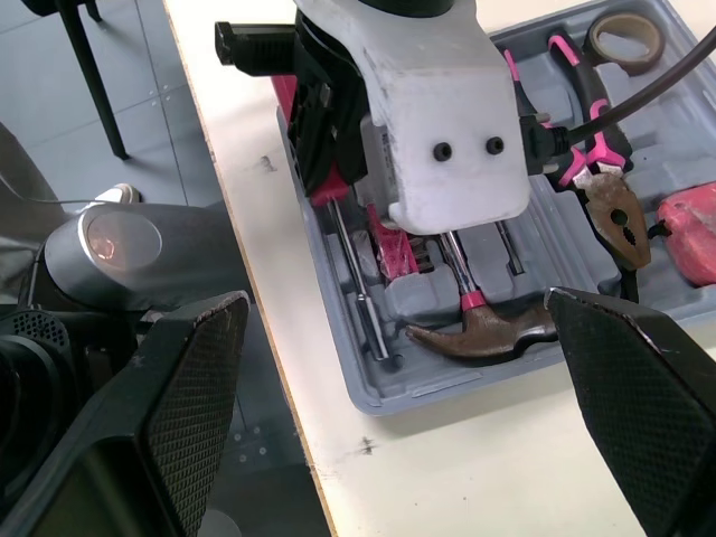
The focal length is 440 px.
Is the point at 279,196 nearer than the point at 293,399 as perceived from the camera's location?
No

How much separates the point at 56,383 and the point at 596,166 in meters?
0.324

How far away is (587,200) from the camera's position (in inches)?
9.25

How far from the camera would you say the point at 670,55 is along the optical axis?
0.864ft

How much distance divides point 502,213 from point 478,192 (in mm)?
10

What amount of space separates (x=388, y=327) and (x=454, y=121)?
0.125 m

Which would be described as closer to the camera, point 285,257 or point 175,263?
point 285,257

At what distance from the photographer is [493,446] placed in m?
0.211

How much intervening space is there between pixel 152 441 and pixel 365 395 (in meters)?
0.166

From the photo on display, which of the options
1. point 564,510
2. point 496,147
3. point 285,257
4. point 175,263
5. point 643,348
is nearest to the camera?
point 643,348

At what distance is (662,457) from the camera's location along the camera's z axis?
0.065 metres

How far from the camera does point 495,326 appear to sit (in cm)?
21.7

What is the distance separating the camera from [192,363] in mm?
70

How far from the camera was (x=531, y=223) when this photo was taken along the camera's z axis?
0.235 meters

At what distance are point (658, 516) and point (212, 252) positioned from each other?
382 mm

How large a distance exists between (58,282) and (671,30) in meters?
0.442

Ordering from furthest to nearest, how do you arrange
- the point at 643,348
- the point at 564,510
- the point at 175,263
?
1. the point at 175,263
2. the point at 564,510
3. the point at 643,348

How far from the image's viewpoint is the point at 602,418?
0.081m

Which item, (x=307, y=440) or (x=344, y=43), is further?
(x=307, y=440)

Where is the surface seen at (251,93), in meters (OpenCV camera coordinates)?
(-0.077, -0.124, 0.305)

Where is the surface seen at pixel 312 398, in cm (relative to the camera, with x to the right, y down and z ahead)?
(-2.5, 6.8, 23.1)

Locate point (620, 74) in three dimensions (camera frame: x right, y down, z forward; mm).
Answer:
(157, -118, 261)

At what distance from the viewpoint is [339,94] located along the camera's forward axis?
0.514 ft
